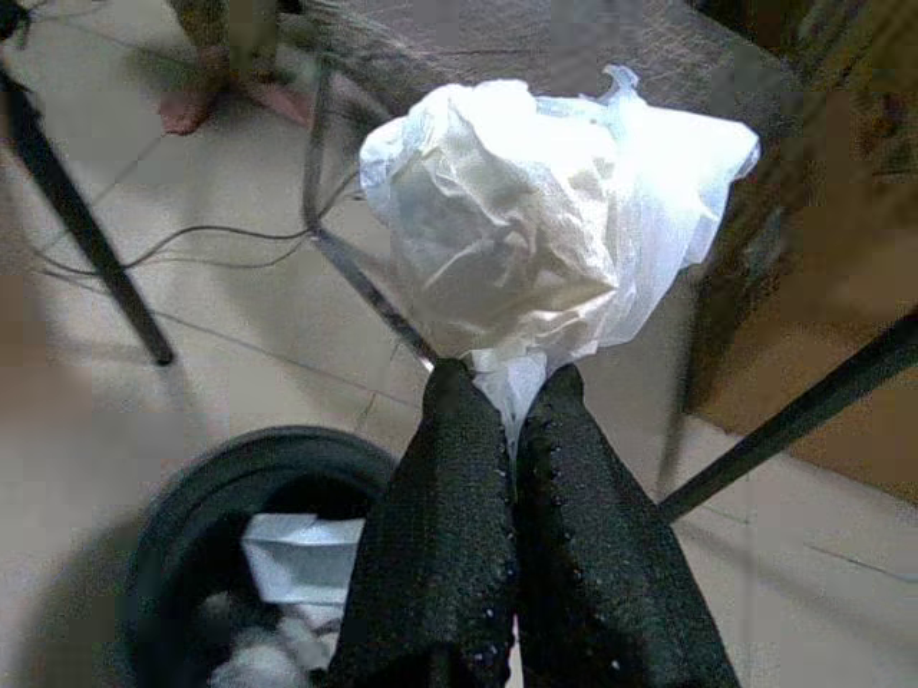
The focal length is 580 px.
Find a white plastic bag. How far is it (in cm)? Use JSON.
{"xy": [547, 218], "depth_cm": 8.3}
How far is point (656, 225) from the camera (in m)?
0.091
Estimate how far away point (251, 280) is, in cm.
85.7
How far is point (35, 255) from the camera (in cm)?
83.5
